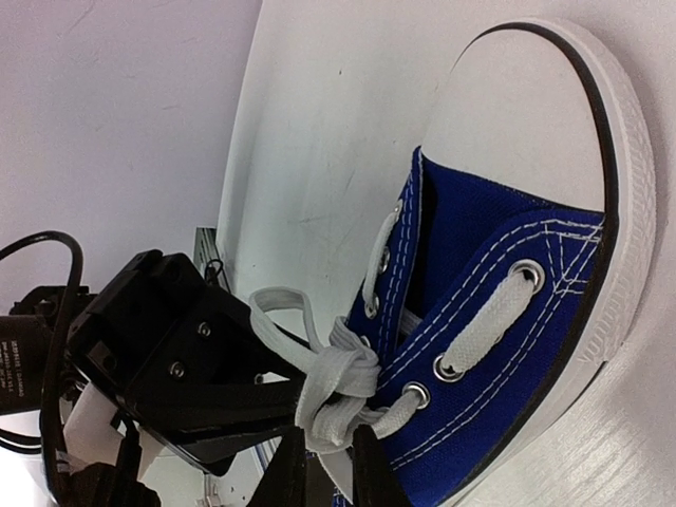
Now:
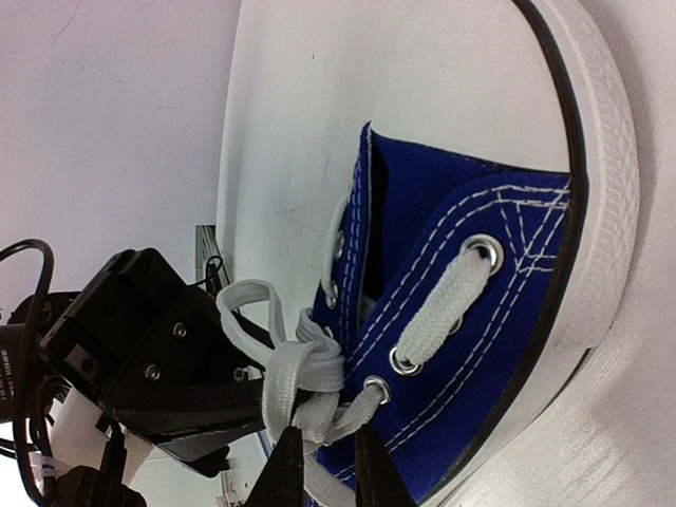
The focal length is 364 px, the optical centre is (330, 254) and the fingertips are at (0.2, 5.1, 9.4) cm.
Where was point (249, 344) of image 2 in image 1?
[286, 348]
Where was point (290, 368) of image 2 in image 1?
[334, 372]
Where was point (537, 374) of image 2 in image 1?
[560, 383]
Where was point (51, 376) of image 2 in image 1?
[64, 371]
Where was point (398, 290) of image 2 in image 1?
[449, 305]
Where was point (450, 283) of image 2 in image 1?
[499, 300]
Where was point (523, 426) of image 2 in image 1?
[542, 430]
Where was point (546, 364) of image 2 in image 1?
[569, 374]
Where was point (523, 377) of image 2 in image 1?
[548, 385]
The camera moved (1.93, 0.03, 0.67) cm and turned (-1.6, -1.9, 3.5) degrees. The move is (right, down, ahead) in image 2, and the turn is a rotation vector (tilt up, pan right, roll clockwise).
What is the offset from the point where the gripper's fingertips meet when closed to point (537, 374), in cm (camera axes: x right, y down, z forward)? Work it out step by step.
Same point in image 1: (560, 383)
Lens distortion: too large to triangulate
Depth: about 7.7 cm
Right of the camera: about 5.1 cm
Down from the camera: about 3.0 cm
From the fingertips = (right, down, depth) - fingertips = (5.1, 3.0, 7.7) - (0.2, 5.1, 9.4) = (4.9, -2.1, -1.7) cm
Is that point where the fingertips would close? no
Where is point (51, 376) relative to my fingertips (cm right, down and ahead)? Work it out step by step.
Same point in image 1: (64, 371)
Lens distortion: too large to triangulate
Depth: about 14.9 cm
Right of the camera: about -15.1 cm
Down from the camera: about 6.6 cm
From the fingertips = (right, down, depth) - fingertips = (-15.1, 6.6, 14.9) - (0.2, 5.1, 9.4) = (-15.3, 1.5, 5.5) cm
Is that point where the fingertips would close? no
